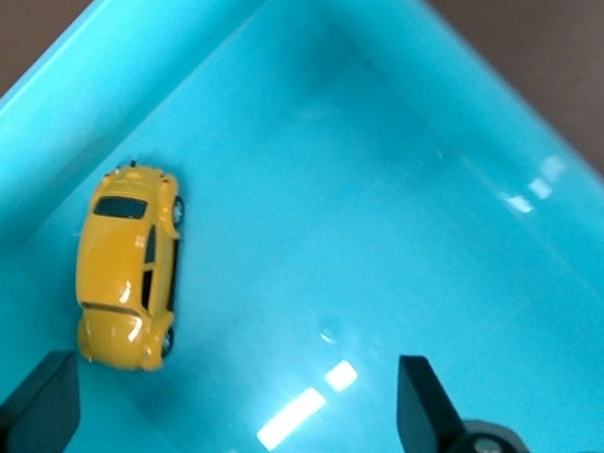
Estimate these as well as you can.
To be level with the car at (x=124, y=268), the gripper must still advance 10.2 cm.
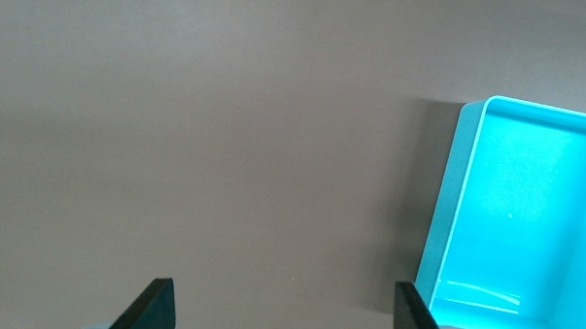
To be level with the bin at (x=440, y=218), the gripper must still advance 35.1 cm.
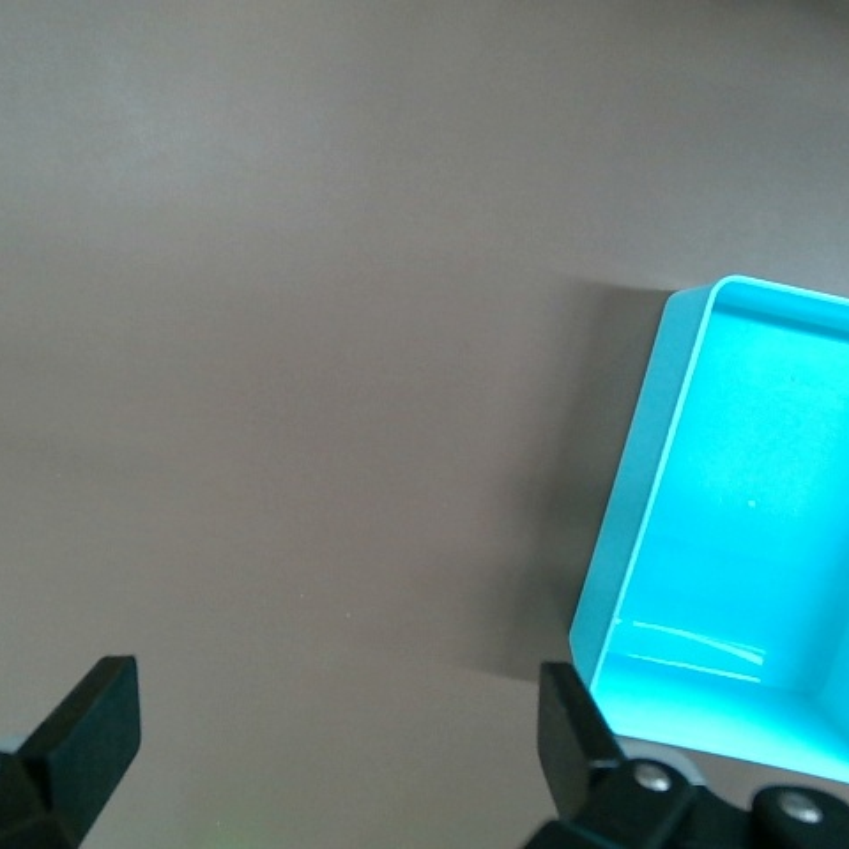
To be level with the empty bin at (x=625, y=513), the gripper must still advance 33.1 cm.
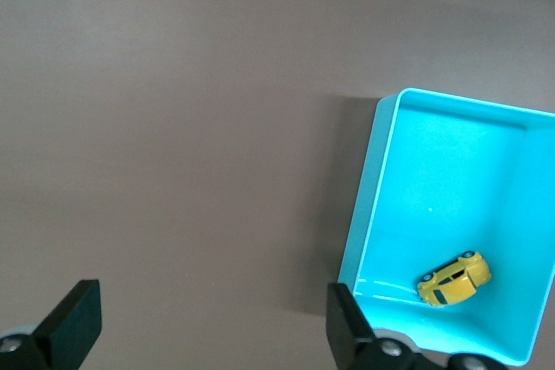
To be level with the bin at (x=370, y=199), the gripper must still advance 31.8 cm.
